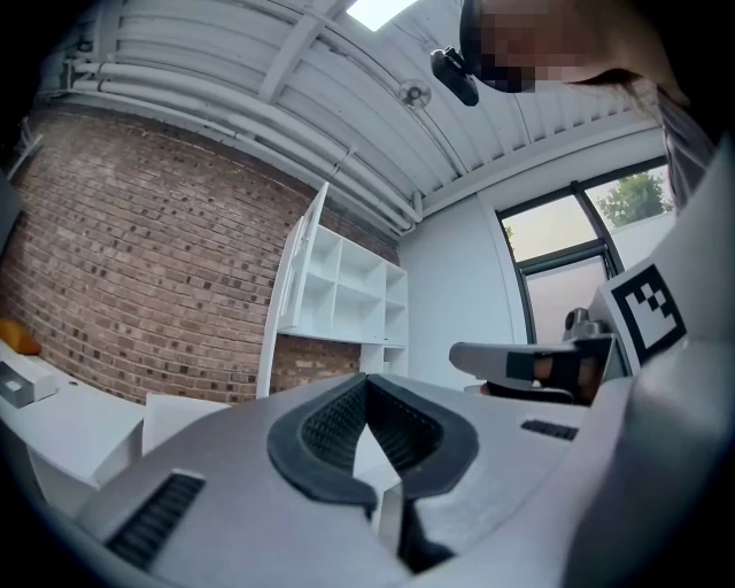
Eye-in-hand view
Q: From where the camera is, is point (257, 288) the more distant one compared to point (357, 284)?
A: No.
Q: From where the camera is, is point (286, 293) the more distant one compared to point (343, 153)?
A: No.
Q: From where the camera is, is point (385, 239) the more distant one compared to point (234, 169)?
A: Yes.
